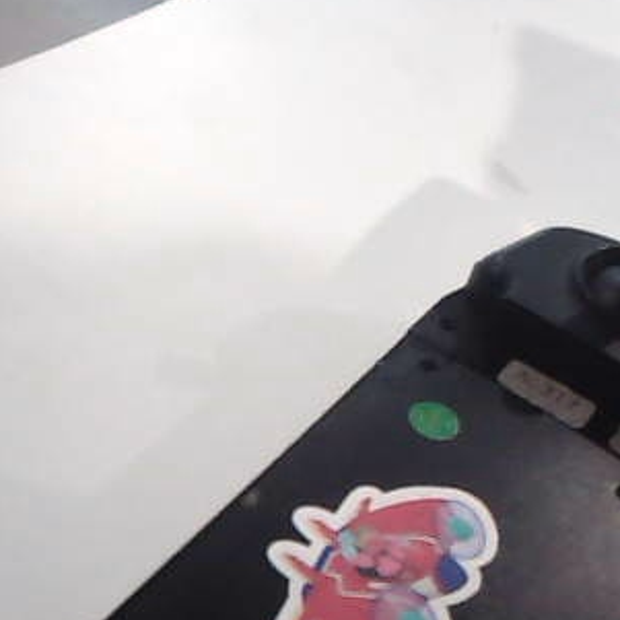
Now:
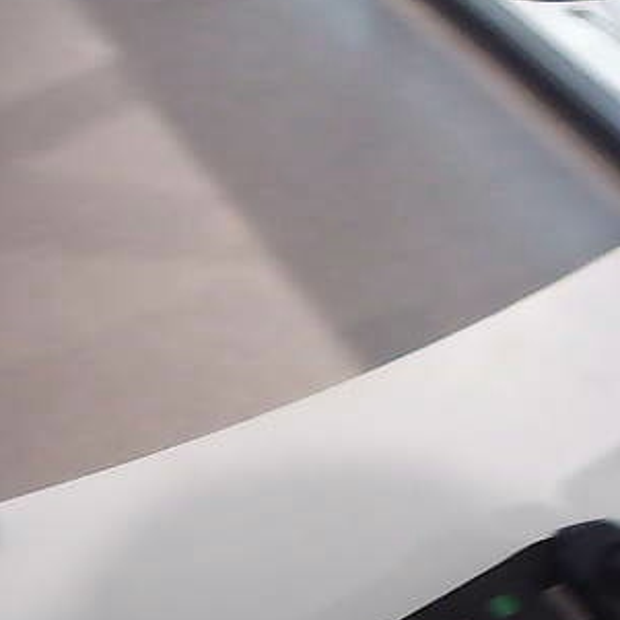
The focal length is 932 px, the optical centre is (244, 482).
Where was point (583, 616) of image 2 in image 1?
[578, 411]
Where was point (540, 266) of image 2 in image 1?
hidden
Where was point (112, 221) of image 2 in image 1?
out of view
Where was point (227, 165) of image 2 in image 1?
out of view
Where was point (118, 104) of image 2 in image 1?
out of view
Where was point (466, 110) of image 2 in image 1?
out of view
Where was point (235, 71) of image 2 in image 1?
out of view
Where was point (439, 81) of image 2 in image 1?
out of view
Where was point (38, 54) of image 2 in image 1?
out of view
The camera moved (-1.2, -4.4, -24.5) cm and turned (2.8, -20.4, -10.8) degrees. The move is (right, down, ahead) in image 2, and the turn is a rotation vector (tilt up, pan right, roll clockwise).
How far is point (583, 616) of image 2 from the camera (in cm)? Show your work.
In image 1: (578, 411)
Lens distortion: small
With the camera's turn undone = (578, 411) rotated by (-2.8, 20.4, 10.8) degrees = (1032, 561)
Parallax in x = 1032 − 583 = 449 px
Pixels from centre = 1032 − 244 = 788 px
Depth = (focal length × move right − pixels from centre × move ahead) ÷ parallax = (932 × (-1.2) − 788 × (-24.5)) ÷ 449 = (-1118.4 − (-19306)) ÷ 449 = 18187.6 ÷ 449 = 40.5 cm
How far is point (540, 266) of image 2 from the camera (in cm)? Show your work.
In image 1: hidden, so can't triangulate
Depth ≈ 158.4 cm
